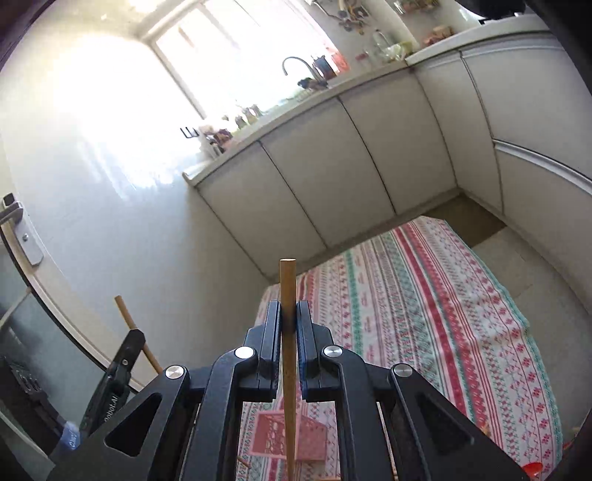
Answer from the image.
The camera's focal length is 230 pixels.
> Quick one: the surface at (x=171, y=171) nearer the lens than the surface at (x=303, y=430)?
no
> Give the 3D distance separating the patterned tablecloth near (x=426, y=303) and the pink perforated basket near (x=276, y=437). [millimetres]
362 millimetres
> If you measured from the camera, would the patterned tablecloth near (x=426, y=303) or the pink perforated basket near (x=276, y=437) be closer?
the pink perforated basket
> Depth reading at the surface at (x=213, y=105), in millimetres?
1394 millimetres
